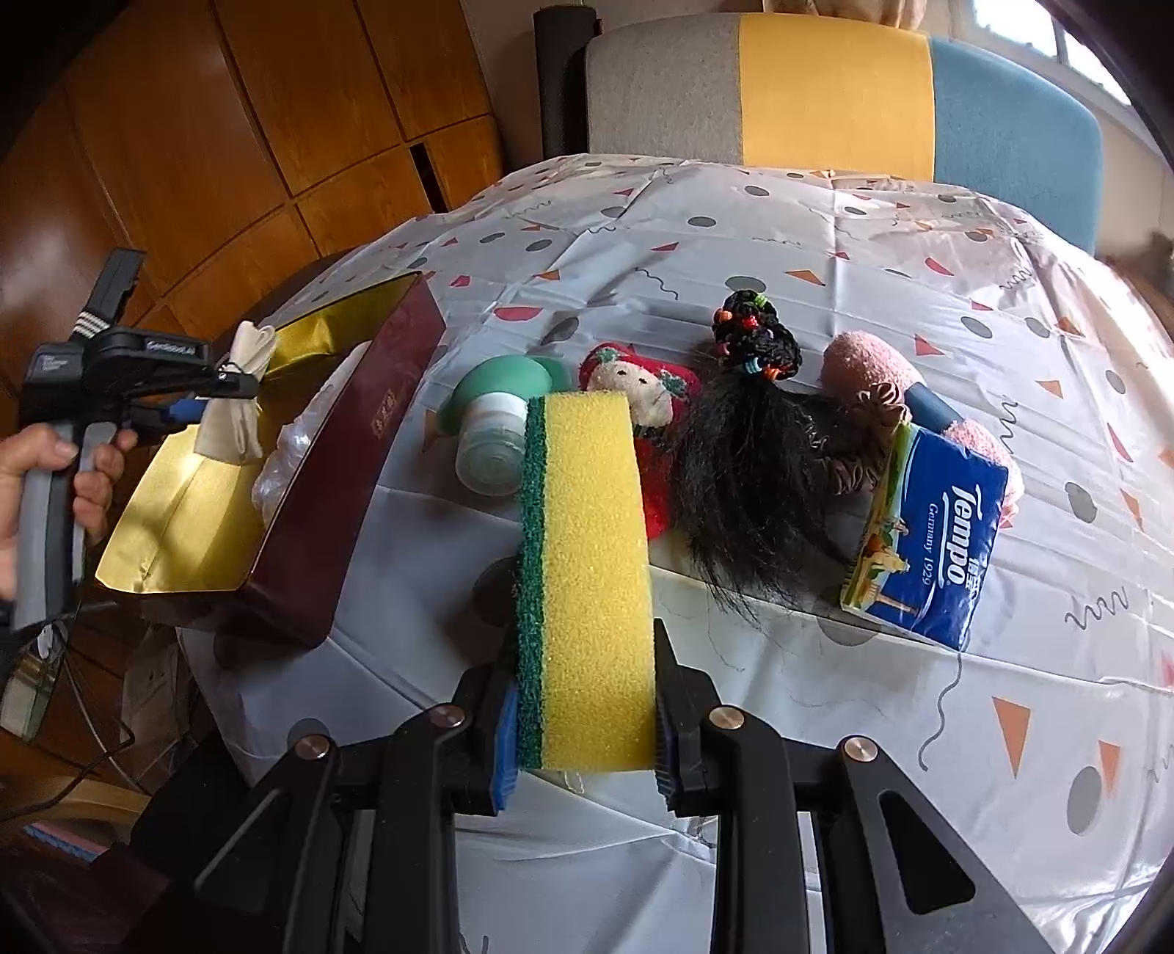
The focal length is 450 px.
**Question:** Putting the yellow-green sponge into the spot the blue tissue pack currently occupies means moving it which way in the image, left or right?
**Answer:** right

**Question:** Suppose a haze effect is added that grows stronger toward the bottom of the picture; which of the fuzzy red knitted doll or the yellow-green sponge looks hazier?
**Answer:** the yellow-green sponge

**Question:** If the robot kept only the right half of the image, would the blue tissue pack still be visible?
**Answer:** yes

